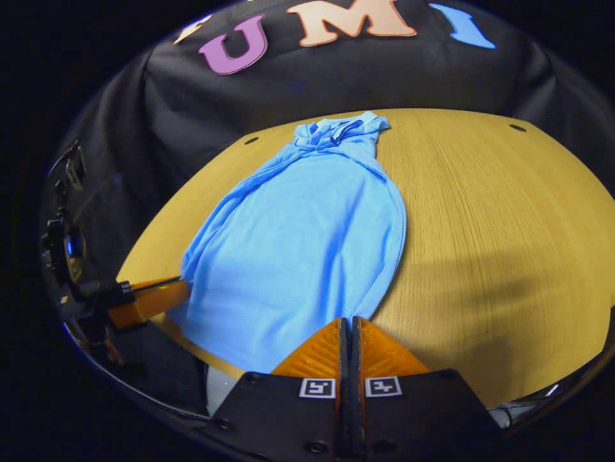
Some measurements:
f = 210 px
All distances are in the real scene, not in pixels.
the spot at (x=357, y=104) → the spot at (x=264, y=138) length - 0.32 meters
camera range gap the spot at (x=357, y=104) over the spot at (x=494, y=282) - 0.42 meters
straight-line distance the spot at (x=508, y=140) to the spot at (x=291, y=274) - 0.51 meters
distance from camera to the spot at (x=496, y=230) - 0.14 meters
